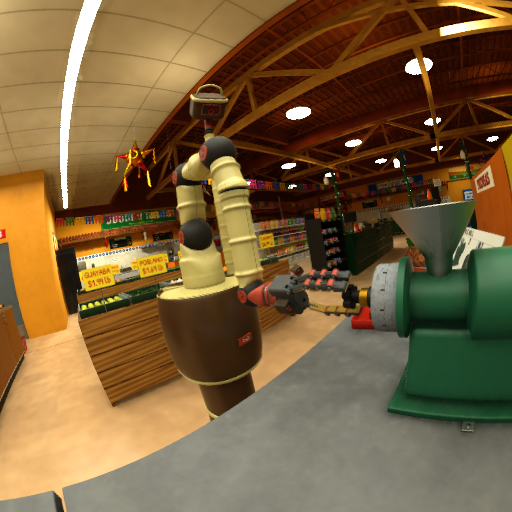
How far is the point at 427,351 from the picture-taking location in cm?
28.9

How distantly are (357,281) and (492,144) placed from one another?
498.82 inches

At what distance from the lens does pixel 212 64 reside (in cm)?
250.3

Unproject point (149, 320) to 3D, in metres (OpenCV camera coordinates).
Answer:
(-0.889, 0.538, 1.780)

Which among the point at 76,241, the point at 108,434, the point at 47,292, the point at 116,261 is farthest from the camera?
the point at 116,261

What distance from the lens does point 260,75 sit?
3.689 metres

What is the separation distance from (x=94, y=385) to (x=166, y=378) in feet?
2.925

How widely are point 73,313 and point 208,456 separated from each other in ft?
24.264

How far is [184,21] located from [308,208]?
15.565m

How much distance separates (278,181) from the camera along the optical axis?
1043.6 cm

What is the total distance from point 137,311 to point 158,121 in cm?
371.7

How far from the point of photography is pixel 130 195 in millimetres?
8975

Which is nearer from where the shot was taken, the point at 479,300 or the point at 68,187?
the point at 479,300

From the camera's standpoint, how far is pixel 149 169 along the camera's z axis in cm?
801.0

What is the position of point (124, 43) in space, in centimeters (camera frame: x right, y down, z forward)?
(-151.9, -245.4, 161.4)

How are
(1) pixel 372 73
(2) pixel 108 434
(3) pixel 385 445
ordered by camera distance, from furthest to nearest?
(1) pixel 372 73
(2) pixel 108 434
(3) pixel 385 445

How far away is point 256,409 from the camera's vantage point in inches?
16.49

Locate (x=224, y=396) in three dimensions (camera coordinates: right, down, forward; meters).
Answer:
(-0.123, 0.546, 0.799)

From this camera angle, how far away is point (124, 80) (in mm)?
2277

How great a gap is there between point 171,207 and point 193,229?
10.504m

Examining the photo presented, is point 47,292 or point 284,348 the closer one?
point 284,348

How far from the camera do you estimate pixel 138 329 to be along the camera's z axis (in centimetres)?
170.3

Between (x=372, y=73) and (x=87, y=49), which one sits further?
(x=372, y=73)
